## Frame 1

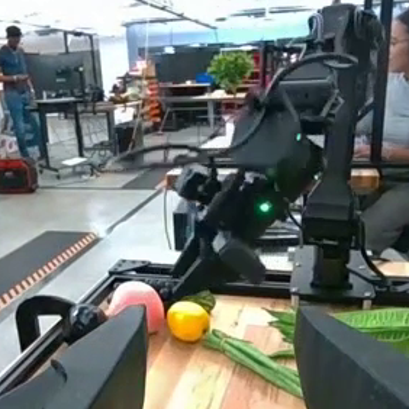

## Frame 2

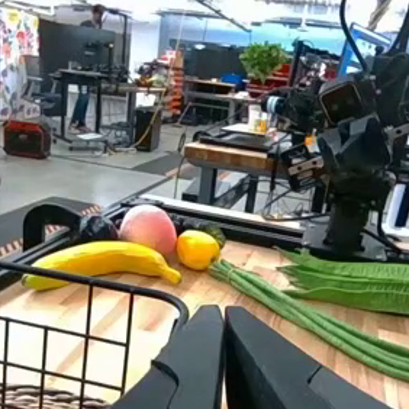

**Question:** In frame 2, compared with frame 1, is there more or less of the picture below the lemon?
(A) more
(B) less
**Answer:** (A)

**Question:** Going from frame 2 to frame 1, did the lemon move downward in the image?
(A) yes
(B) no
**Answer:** (A)

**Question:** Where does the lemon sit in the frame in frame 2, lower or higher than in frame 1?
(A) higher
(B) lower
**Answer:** (A)

